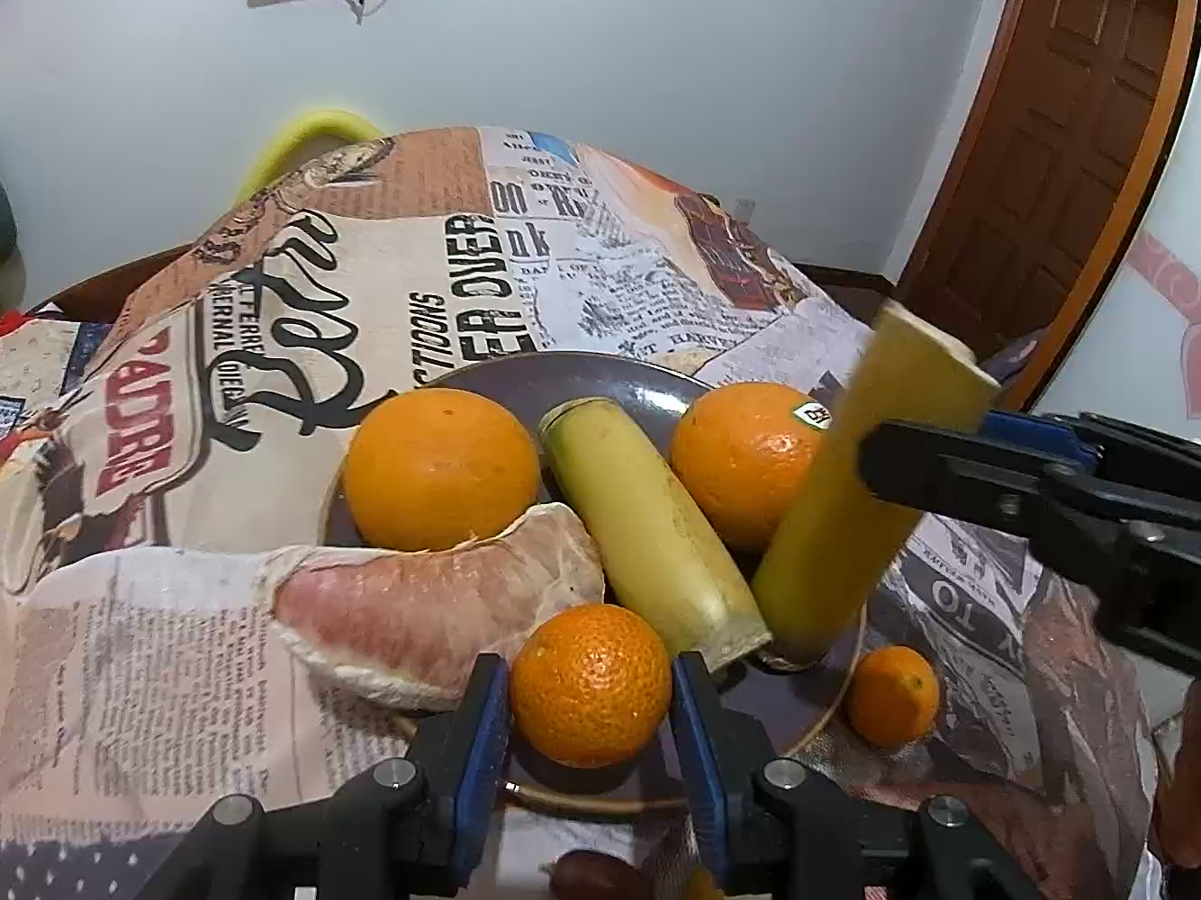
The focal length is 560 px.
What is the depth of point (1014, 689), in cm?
17.4
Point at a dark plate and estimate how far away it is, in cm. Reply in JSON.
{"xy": [592, 382], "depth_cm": 24.1}
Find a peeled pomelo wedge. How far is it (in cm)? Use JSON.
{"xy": [430, 607], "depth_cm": 12.9}
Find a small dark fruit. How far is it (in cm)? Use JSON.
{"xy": [601, 886], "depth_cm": 11.6}
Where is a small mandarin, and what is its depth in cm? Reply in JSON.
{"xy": [592, 683], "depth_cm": 10.6}
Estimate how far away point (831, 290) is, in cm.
190.4
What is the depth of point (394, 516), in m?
0.148
